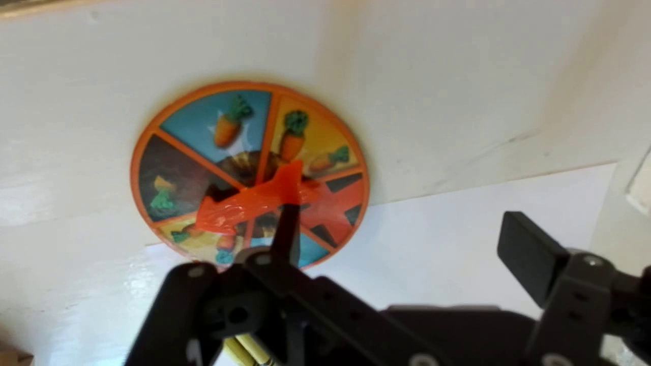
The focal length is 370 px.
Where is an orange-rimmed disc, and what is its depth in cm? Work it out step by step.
Location: (242, 127)
Edges: (130, 174), (367, 174)
Apparent size = 367 − 130 = 237 px
Actual size ≈ 9.5 cm
Depth = focal length × actual size ÷ apparent size = 370 × 9.5 ÷ 237 = 14.8 cm
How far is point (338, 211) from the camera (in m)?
0.166
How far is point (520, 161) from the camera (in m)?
0.165
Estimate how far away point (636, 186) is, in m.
0.179
